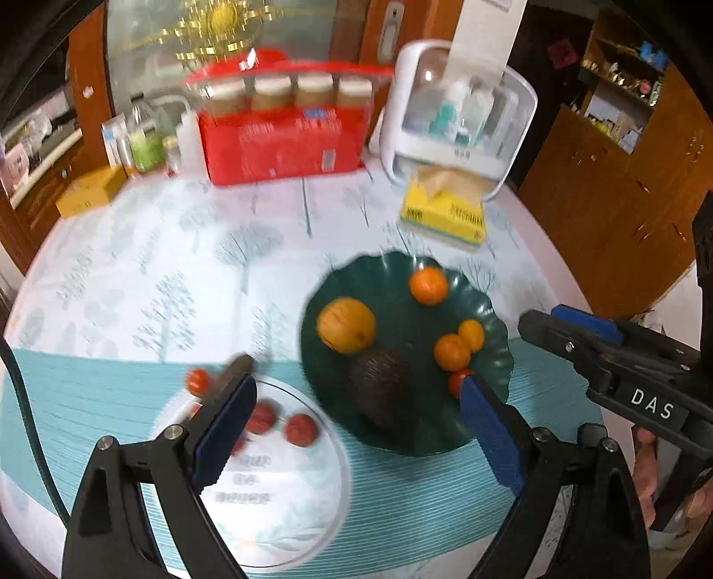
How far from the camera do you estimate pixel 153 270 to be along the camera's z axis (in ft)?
0.985

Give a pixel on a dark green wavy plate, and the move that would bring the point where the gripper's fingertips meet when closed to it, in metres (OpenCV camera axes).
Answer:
(494,321), offset (0.171, -0.011, 0.174)

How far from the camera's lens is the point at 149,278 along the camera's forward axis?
293mm

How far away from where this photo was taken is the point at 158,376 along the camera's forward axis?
0.230 meters

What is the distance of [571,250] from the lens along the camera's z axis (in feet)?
4.749

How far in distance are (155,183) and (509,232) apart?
2.371 ft

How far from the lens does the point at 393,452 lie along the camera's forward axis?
22.7cm

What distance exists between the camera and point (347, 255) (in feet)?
1.187

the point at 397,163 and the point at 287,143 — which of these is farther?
the point at 397,163

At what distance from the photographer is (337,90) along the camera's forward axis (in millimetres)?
335

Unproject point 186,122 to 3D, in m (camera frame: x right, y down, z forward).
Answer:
(-0.315, -0.335, 0.357)

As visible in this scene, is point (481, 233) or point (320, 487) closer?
point (320, 487)

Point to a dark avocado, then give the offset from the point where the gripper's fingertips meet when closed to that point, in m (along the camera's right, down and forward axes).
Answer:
[383, 384], offset (0.023, 0.032, 0.083)

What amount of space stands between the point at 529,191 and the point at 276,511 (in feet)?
7.773

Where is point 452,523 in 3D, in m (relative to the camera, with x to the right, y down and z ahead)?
(0.096, 0.218, 0.191)

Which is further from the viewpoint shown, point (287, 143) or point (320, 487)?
point (287, 143)

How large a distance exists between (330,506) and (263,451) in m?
0.079

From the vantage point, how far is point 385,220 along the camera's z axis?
41.6 cm

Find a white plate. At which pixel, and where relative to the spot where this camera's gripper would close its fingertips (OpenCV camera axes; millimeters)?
(284, 482), offset (-62, 126, 70)

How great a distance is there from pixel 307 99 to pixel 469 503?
1.825ft
